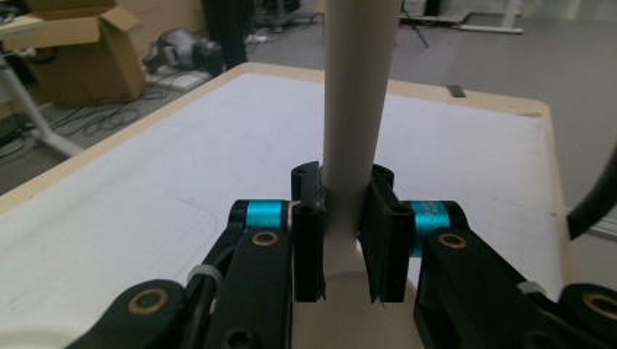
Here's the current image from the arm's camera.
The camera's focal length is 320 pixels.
Between the spot at (418, 26) and the spot at (37, 44), the nearer to the camera turns out to be the spot at (37, 44).
Subtracting the depth of the spot at (463, 239) from that of the spot at (592, 141) gives 4.6ft.
In this photo, of the spot at (443, 256) and the spot at (144, 108), the more distant one is the spot at (144, 108).
In the depth comparison of the wooden spatula @ (357, 109) and the spot at (104, 35), the closer one is the wooden spatula @ (357, 109).
A straight line from the spot at (463, 239) to the spot at (37, 44) would be 7.7ft long.
